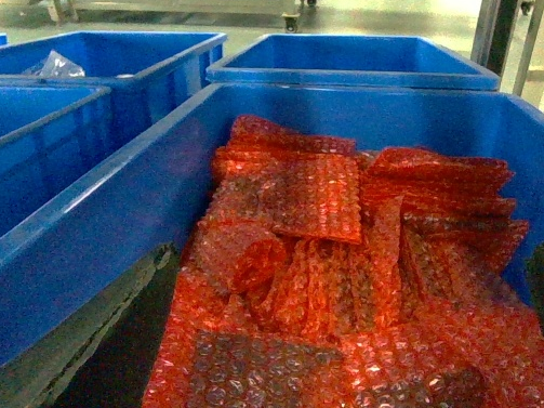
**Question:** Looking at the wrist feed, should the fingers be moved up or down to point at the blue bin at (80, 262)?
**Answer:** down

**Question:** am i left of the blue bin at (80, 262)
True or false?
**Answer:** false

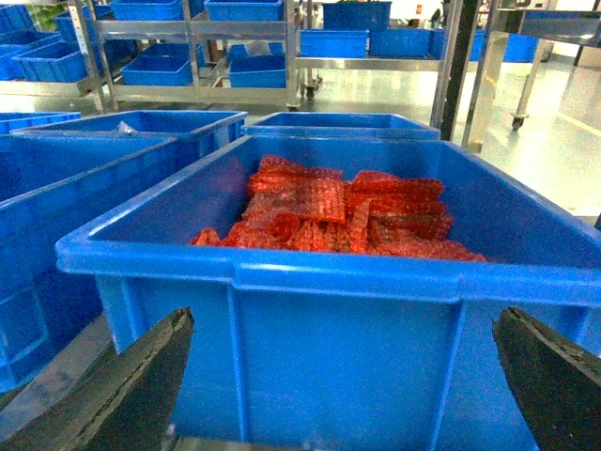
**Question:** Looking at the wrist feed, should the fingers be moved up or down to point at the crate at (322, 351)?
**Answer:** down

